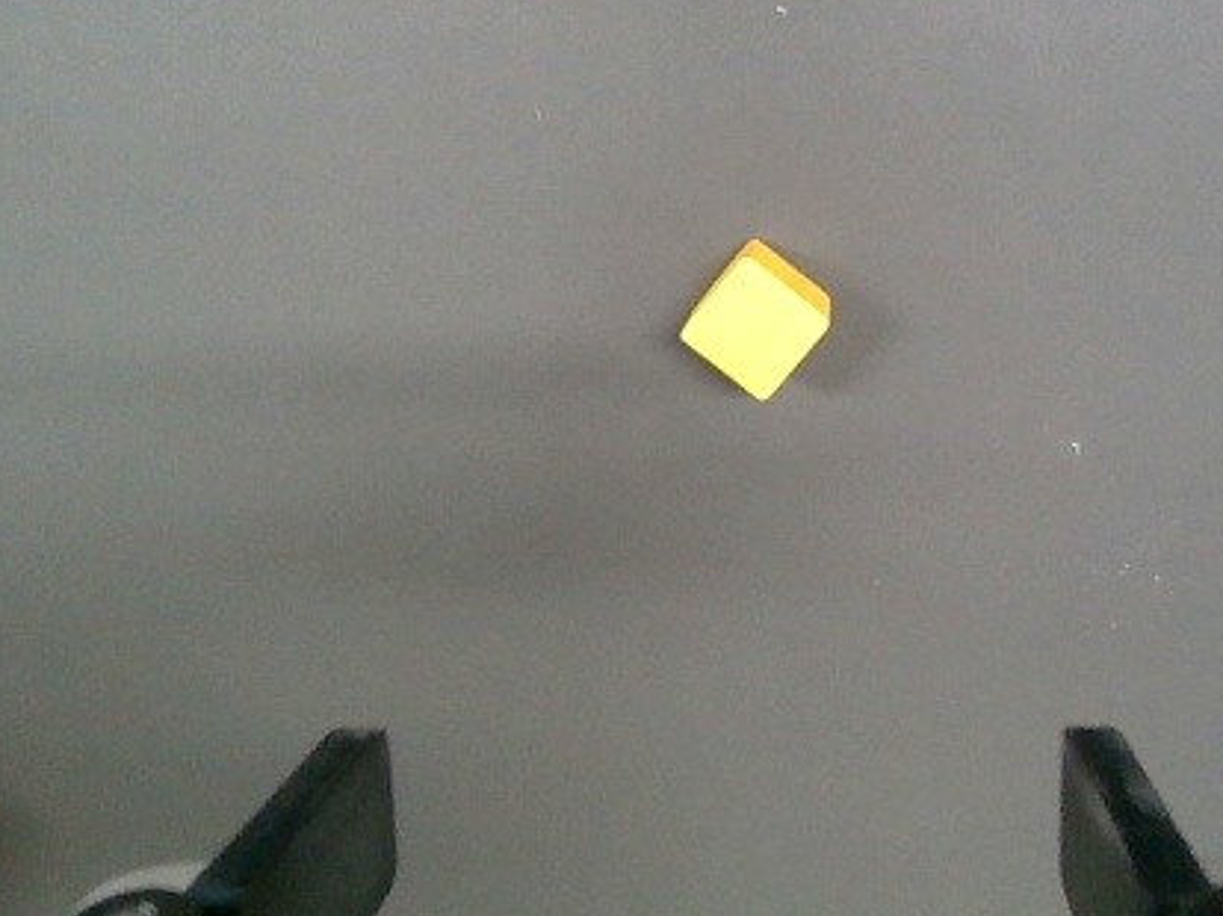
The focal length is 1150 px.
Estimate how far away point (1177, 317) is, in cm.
55.9
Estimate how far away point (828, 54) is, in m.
0.536
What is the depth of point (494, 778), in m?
0.648
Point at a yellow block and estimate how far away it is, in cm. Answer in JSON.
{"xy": [760, 317], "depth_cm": 51.2}
